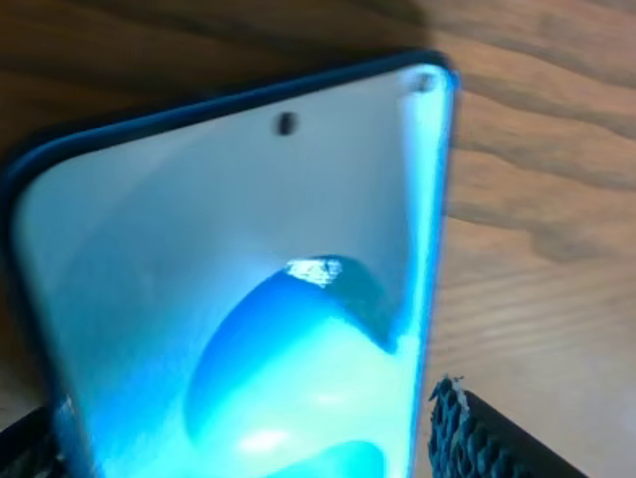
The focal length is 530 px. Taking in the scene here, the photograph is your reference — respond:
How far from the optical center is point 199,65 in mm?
76

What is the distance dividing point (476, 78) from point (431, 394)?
82mm

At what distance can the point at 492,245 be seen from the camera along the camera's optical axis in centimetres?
12.8

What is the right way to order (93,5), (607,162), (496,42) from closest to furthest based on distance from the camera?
(93,5) → (496,42) → (607,162)

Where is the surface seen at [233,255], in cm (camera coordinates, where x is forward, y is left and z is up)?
(7.6, 1.2, -0.2)

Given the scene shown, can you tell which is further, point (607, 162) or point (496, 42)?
point (607, 162)

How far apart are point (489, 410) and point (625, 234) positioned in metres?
0.10

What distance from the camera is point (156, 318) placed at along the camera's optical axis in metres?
0.07

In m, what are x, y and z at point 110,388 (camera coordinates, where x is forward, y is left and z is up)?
(0.075, 0.030, -0.022)

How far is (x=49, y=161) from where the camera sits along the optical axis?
0.06 meters

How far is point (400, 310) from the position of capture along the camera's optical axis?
10.0 centimetres

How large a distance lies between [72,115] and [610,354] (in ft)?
0.61

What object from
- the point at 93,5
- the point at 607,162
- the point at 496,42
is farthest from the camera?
the point at 607,162

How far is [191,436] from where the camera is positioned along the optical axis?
0.281 ft

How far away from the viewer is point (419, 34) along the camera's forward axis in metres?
0.09

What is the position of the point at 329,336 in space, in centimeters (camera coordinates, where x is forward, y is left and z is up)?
(9.2, -0.2, -1.7)

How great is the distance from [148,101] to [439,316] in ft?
0.28

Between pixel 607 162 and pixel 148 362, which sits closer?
pixel 148 362

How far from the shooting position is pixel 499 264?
0.13 metres

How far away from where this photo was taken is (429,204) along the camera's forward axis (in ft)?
0.32

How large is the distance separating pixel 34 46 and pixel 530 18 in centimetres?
8.8

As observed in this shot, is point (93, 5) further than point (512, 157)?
No

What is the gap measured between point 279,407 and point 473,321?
0.07 metres
